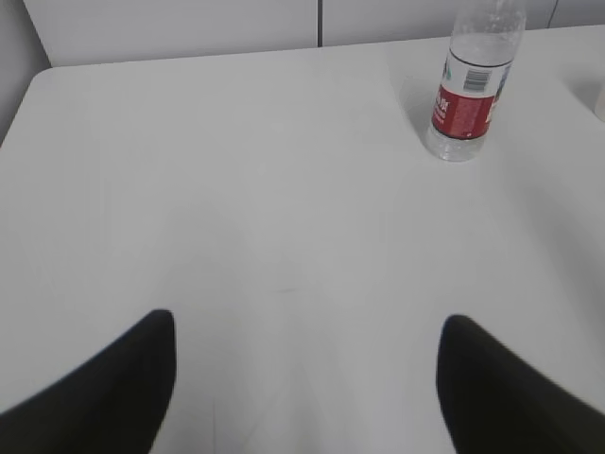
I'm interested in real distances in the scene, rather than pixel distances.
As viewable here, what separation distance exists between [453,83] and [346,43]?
1.084 feet

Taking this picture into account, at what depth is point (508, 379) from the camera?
8.7 centimetres

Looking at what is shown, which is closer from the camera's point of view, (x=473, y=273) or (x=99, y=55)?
(x=473, y=273)

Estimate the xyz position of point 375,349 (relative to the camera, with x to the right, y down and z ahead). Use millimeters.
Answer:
(57, 108, 364)

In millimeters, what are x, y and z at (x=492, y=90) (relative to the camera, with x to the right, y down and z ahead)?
(180, -115, 446)

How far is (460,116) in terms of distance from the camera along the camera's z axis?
0.467 metres

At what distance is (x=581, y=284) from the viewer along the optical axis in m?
0.398

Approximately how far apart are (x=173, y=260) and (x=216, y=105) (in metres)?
0.245

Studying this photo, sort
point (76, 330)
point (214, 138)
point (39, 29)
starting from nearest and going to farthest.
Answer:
point (76, 330) < point (214, 138) < point (39, 29)

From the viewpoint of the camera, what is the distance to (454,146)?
1.626 feet

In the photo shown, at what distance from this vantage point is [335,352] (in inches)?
14.31

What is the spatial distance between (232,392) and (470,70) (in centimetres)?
34.6

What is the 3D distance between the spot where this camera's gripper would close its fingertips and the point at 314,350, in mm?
256

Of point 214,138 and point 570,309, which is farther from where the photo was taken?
point 214,138

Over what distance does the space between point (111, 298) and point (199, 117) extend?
0.857ft

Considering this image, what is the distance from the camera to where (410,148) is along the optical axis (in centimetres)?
53.0

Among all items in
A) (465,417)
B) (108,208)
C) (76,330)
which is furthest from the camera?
(108,208)

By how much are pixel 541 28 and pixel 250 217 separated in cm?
61.9

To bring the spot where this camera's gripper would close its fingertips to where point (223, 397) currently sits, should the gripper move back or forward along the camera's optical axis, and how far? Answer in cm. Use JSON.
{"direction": "forward", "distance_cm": 22.2}

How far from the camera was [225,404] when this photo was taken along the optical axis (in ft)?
1.111

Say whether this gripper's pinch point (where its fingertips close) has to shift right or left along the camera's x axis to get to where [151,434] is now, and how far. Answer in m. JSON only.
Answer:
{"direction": "left", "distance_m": 0.036}

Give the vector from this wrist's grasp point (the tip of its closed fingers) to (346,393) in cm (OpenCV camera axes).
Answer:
(2.9, 9.8, 22.2)

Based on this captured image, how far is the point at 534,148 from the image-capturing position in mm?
523

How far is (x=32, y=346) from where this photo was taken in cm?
37.1

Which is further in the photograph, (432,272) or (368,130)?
(368,130)

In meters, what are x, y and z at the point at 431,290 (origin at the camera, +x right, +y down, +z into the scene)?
(0.111, 0.068, 0.399)

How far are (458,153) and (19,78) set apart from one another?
583 mm
